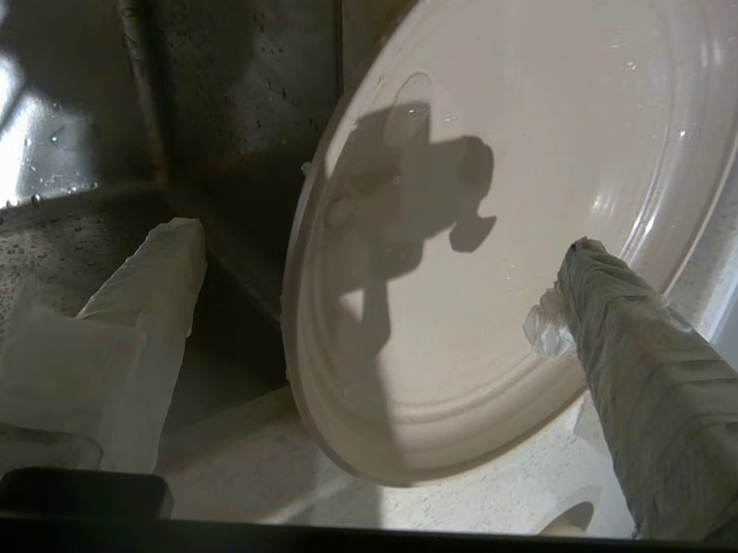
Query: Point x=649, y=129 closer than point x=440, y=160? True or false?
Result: false
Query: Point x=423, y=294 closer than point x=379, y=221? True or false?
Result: false
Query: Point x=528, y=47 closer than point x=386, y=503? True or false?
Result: true
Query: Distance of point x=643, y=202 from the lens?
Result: 20.6 centimeters
